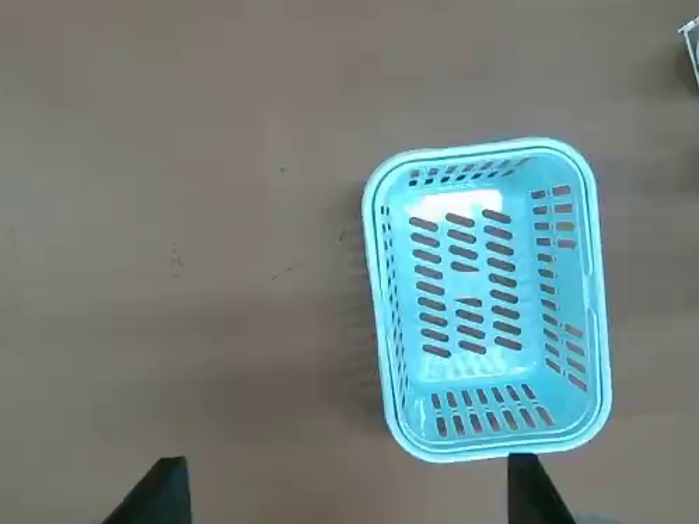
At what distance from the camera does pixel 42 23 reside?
24.96 inches

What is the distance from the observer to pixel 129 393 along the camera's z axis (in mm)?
652

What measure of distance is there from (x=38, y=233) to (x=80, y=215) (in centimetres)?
5.5

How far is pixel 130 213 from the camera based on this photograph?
0.639 m

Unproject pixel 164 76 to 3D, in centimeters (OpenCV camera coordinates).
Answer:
(-20.8, -21.0, 62.7)

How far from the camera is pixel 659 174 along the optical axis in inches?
23.18

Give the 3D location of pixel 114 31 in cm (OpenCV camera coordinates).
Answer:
(-26.4, -26.0, 62.8)

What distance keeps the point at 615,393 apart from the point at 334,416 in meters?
0.328

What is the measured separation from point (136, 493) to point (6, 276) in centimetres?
64.2

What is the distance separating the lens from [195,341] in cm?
64.2

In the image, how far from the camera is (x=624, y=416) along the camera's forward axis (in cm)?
60.7

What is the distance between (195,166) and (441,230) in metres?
0.289

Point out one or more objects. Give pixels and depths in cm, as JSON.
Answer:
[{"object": "basket", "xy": [486, 154], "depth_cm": 45.4}]

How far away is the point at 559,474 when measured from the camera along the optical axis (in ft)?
2.024

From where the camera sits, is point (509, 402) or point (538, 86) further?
point (538, 86)

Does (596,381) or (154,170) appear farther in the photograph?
(154,170)

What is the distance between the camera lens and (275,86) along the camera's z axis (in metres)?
0.617

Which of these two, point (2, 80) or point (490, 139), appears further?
point (2, 80)
